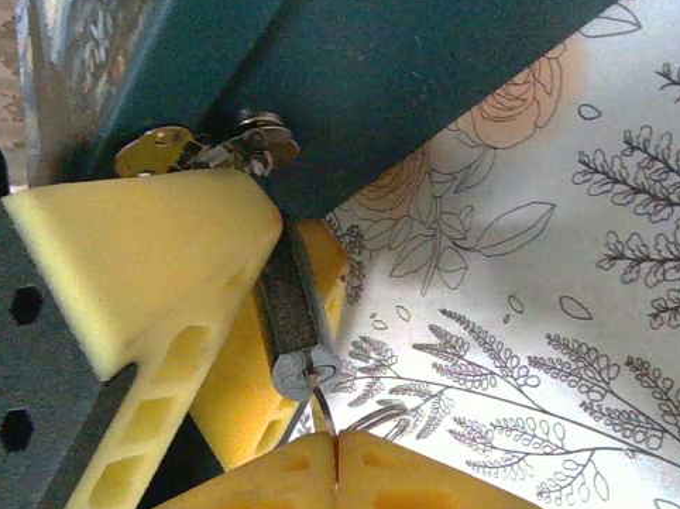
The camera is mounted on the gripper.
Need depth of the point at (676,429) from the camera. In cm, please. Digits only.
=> 9.2
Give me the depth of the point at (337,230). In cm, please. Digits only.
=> 16.6
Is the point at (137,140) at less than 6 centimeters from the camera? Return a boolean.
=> false
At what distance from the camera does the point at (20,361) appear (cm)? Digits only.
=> 7.5
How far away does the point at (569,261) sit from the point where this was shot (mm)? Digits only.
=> 107
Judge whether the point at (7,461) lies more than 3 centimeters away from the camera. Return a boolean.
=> true
